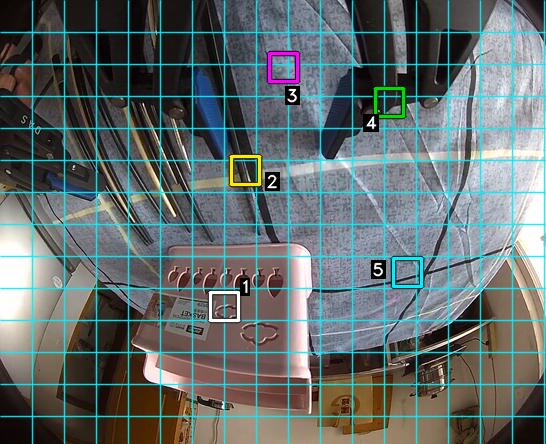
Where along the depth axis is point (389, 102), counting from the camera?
0.063m
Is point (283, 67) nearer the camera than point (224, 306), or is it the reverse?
point (283, 67)
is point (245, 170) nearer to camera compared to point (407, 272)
yes
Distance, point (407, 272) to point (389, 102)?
0.198m
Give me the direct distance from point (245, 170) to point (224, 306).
0.100m
